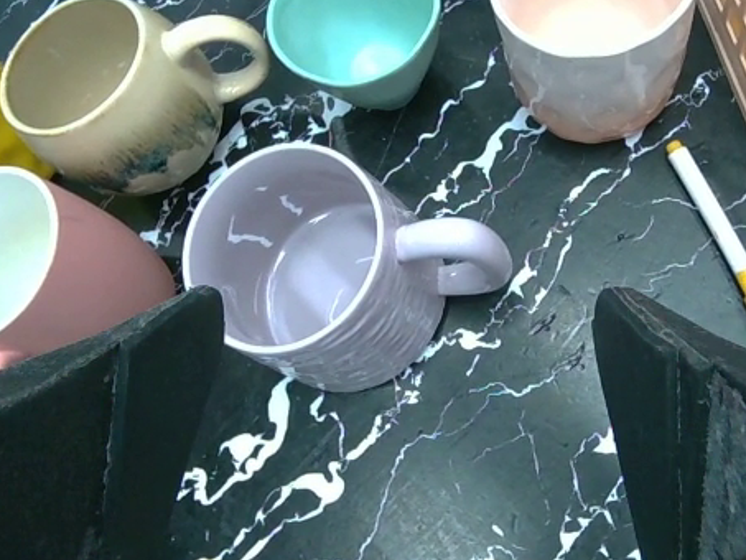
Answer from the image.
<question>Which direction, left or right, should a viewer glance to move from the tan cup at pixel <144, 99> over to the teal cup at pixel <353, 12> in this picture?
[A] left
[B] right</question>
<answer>[B] right</answer>
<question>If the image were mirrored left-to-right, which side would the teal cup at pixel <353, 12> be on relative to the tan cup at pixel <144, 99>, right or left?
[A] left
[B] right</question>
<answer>[A] left</answer>
